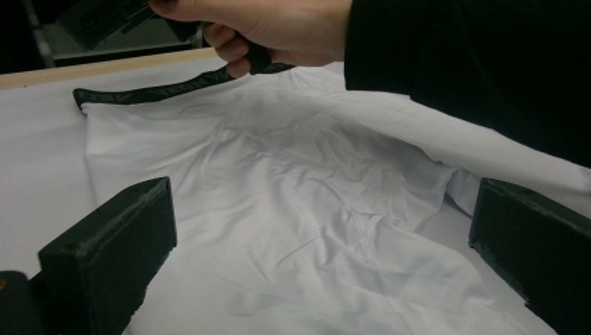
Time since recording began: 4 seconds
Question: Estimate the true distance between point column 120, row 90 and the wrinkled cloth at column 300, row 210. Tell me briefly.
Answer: About 262 mm apart.

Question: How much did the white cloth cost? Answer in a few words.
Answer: Can't tell from the photo.

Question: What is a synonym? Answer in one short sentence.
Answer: A synonym is a word that means the same or nearly the same as another word.

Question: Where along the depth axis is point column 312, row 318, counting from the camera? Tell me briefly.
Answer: Somewhere near 166 mm.

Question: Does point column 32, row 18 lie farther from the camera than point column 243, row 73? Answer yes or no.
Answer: Yes

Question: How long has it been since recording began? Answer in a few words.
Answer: 4 seconds.

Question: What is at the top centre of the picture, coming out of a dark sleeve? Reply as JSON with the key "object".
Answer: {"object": "a person's hand"}

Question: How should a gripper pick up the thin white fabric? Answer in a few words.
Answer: Pinch an edge or fold gently.

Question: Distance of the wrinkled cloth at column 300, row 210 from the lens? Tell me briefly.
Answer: About 229 mm.

